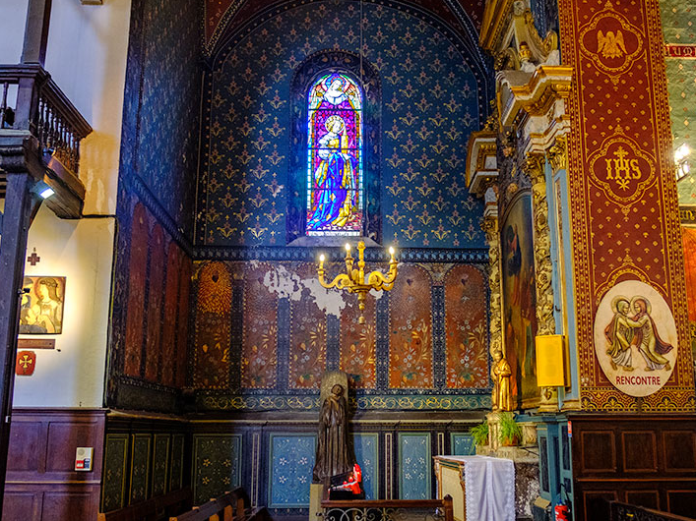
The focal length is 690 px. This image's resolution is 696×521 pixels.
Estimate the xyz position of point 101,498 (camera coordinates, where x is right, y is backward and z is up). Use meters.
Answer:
(-2.96, -8.30, -2.88)

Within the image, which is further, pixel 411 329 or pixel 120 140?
pixel 411 329

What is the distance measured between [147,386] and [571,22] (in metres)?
8.15

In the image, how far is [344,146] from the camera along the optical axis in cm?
1450

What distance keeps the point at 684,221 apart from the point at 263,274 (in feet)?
25.1

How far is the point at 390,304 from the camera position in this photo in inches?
534

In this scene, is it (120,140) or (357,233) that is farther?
(357,233)

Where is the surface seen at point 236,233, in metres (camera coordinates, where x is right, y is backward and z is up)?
(-2.20, -13.77, 0.53)

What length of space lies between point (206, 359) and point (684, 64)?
1006 cm

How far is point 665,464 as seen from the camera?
816cm

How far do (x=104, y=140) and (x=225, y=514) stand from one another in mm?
5294

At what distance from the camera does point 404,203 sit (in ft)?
46.0

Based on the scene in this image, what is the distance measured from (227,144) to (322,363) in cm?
485

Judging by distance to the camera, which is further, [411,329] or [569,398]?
[411,329]

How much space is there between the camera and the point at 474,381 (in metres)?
13.2

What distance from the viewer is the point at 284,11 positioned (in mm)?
14939

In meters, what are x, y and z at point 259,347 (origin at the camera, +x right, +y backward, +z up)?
(-1.71, -13.30, -1.69)

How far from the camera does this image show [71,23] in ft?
32.5

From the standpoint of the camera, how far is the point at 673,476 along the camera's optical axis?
26.6ft

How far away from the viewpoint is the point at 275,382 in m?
13.1

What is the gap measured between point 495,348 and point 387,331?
83.5 inches
